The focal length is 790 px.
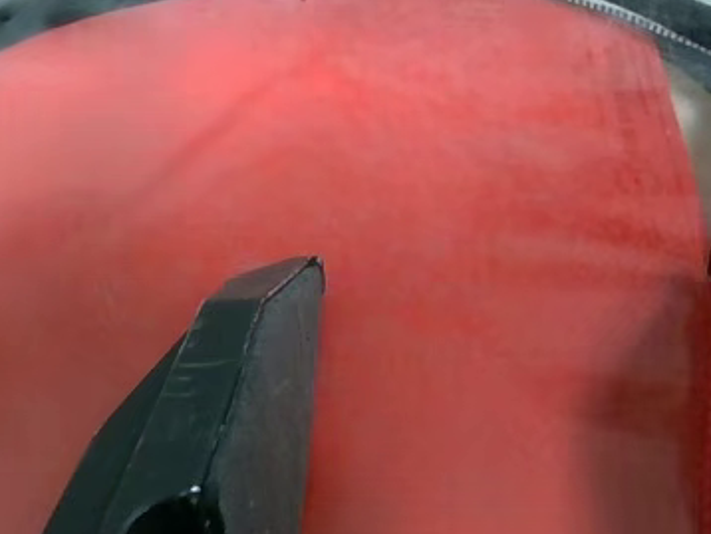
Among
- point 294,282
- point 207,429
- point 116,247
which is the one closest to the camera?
point 207,429

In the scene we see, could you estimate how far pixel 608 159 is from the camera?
12.2 centimetres

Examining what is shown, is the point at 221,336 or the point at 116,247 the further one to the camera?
the point at 116,247

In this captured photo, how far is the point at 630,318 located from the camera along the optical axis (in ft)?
0.355

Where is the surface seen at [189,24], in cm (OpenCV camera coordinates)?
(-3.0, -4.4, 14.1)

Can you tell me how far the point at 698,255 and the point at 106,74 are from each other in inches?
3.94

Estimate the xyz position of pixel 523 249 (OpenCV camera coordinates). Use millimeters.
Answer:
(25, -3, 117)

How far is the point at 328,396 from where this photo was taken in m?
0.107

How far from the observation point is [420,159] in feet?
0.416

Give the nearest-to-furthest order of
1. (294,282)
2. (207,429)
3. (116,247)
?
(207,429) → (294,282) → (116,247)

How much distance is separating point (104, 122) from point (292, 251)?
3.8 centimetres

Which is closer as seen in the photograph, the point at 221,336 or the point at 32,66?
the point at 221,336

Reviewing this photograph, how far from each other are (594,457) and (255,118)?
0.075 m

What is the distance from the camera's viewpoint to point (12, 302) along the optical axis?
116 millimetres

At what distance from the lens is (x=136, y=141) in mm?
127

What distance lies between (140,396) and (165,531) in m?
0.014

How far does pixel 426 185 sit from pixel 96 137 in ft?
0.173

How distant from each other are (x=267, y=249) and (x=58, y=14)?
6.6 cm

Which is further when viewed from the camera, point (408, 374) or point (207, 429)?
point (408, 374)

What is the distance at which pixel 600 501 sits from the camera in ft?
0.316

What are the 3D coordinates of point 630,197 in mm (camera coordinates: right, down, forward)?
(43, -11, 118)

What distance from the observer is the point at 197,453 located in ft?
0.218

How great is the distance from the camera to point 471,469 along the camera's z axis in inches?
3.93
